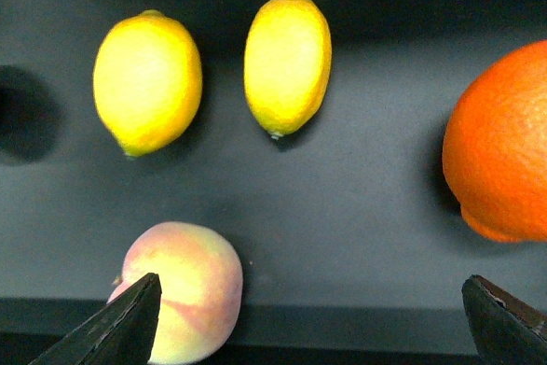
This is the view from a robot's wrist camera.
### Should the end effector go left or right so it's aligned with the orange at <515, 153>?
right

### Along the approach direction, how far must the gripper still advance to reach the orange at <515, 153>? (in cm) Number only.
6.7

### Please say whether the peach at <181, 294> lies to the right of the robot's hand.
No.

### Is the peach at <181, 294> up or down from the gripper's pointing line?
down

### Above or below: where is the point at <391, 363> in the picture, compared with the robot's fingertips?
Below.

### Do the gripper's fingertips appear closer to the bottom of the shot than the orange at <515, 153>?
Yes.

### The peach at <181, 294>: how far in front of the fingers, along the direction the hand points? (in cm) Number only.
6.5

